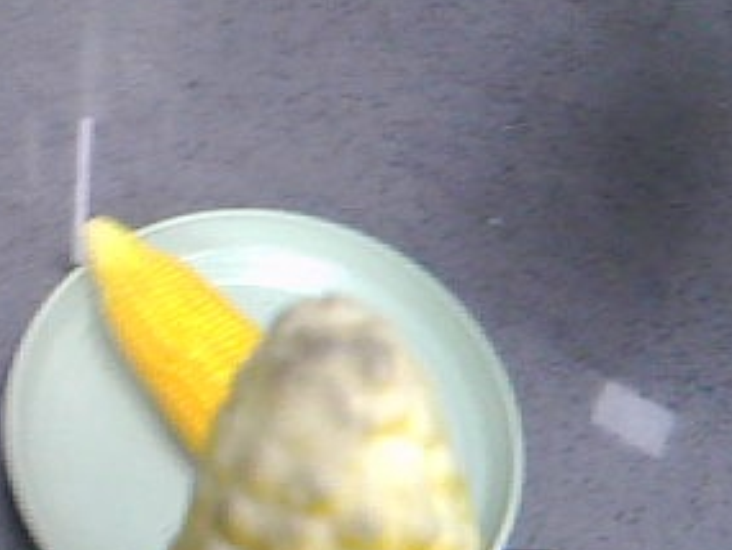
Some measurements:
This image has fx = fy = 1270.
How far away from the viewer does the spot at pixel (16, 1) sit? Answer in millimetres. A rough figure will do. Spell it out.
five hundred ninety-seven millimetres
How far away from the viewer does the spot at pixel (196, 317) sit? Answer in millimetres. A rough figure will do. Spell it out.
four hundred fifty-eight millimetres
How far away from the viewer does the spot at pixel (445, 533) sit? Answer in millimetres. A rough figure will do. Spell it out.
ninety-five millimetres
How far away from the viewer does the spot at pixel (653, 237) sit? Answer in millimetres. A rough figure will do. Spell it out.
six hundred seven millimetres
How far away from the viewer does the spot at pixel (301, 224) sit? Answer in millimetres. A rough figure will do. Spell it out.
five hundred twenty-seven millimetres
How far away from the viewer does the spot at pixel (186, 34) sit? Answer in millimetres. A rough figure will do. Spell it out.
six hundred twelve millimetres
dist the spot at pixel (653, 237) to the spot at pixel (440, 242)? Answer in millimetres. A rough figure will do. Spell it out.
one hundred eight millimetres
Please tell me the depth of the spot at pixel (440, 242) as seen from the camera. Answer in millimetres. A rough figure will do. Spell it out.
five hundred seventy-three millimetres
